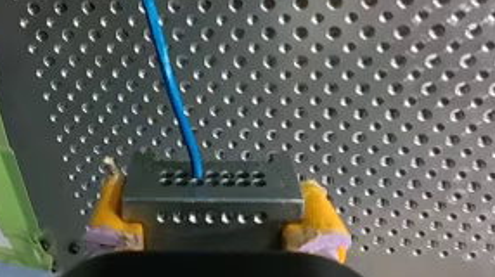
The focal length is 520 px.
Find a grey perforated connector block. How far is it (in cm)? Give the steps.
Position in the image: (224, 212)
Opposite edges: (123, 201), (301, 203)
Size in pixels = √((301 - 123)² + (203 - 201)²) = 178 px
True size ≈ 3.9 cm
Depth = focal length × true size / size in pixels = 520 × 3.9 / 178 = 11.4 cm
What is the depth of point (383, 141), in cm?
36.1
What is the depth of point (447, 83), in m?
0.33
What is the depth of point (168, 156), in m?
0.41
